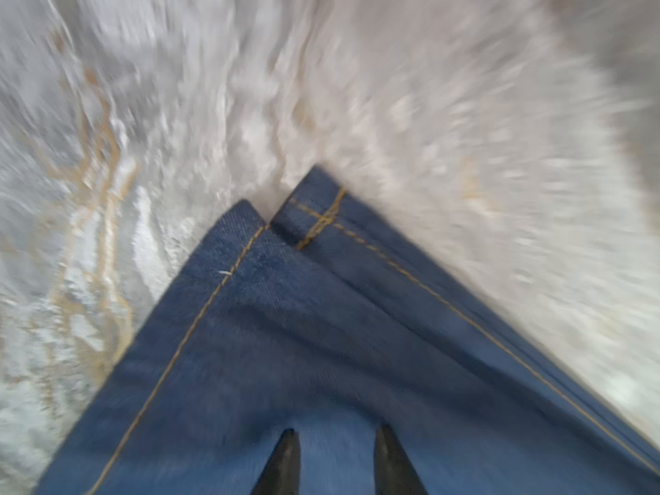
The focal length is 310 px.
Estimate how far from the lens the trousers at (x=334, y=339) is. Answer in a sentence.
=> From the lens, the trousers at (x=334, y=339) are about 11 cm away.
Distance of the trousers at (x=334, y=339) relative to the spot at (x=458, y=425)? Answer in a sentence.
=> distance from the spot at (x=458, y=425) to the trousers at (x=334, y=339) is roughly 5 cm
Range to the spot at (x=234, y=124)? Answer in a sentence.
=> In camera coordinates, the spot at (x=234, y=124) has a depth of 11 cm.
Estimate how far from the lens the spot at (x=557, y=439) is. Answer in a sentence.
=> The distance from the camera to the spot at (x=557, y=439) comes out to 11 cm.
